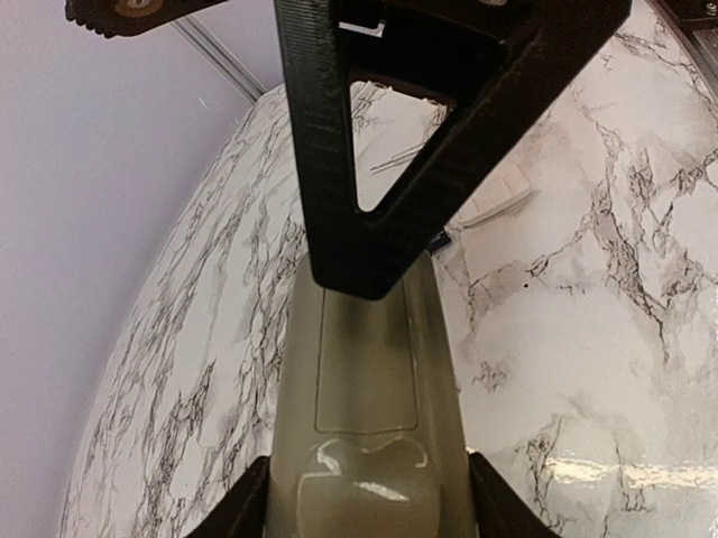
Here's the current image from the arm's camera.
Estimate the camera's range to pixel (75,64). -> 18.2 in
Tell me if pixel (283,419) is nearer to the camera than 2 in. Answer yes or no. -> no
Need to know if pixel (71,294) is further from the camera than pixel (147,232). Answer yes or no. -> no
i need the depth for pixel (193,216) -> 21.6 in
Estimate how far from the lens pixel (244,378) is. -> 10.6 in
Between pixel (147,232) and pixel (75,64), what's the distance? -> 13.8 in
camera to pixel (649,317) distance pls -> 5.2 in
